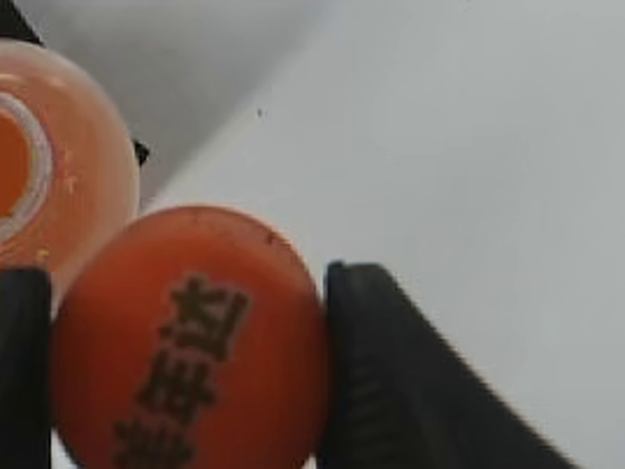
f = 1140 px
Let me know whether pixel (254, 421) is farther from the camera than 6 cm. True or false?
True.
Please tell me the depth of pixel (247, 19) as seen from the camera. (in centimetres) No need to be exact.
I'd estimate 42 cm.
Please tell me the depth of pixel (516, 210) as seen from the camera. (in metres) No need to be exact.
Somewhere near 0.44 m.
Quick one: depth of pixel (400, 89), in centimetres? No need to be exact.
Roughly 43 cm from the viewpoint.
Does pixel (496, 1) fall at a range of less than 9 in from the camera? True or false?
False.
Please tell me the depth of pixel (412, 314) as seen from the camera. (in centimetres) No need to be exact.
Roughly 11 cm from the viewpoint.
